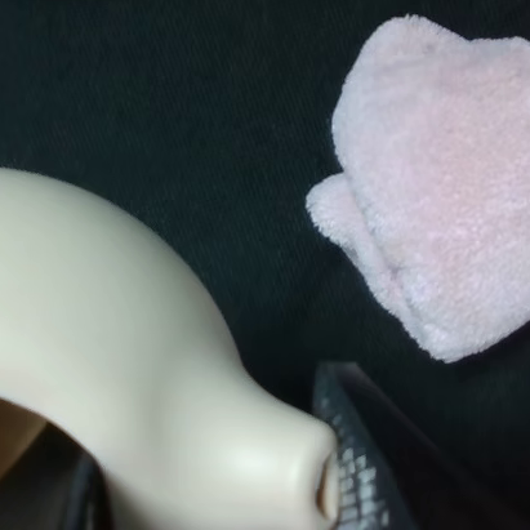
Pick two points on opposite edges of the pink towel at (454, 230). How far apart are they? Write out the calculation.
Real size ≈ 10.3 cm
Endpoints: (419, 342), (515, 39)
Size in pixels = √((515 − 419)² + (342 − 39)²) = 318 px
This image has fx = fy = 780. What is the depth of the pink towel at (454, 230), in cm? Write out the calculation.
Distance from the camera = focal length × real size / size in pixels = 780 × 10.3 / 318 = 25.3 cm
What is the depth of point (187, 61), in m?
0.309
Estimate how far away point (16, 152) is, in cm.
31.5
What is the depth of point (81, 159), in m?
0.315
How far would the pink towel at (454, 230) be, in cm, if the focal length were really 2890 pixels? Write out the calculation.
Distance from the camera = focal length × real size / size in pixels = 2890 × 10.3 / 318 = 93.6 cm
